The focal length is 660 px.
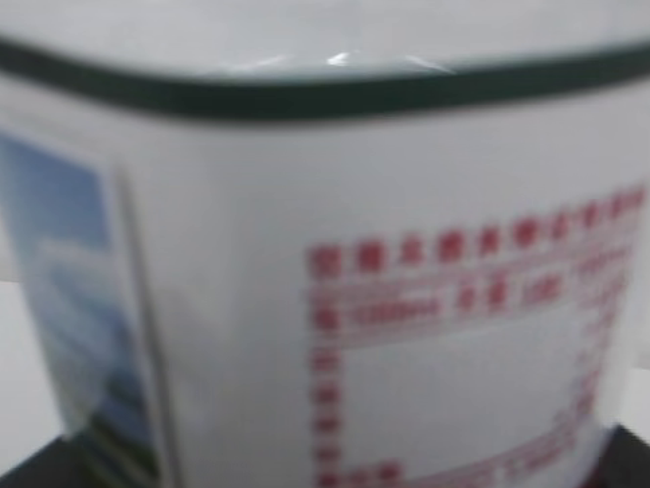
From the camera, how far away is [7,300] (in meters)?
0.348

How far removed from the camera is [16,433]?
271 mm

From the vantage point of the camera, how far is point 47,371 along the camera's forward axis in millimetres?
300

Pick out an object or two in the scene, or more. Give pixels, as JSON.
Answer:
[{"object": "bottle label", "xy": [383, 343]}]

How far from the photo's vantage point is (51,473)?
0.077m
